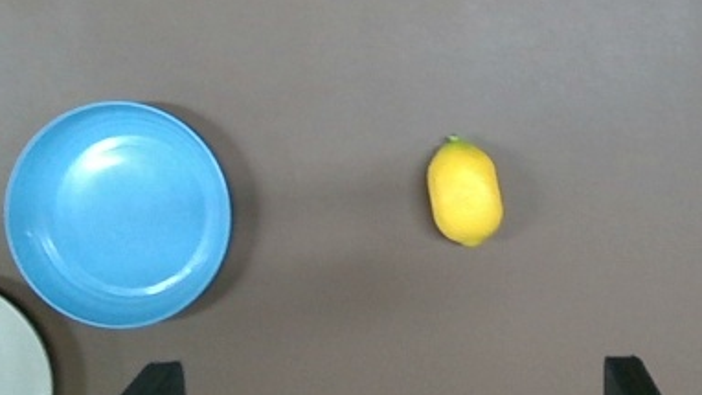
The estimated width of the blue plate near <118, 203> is 19.7cm.
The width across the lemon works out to 5.4cm.
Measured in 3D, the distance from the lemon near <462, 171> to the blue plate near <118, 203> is 31.2cm.
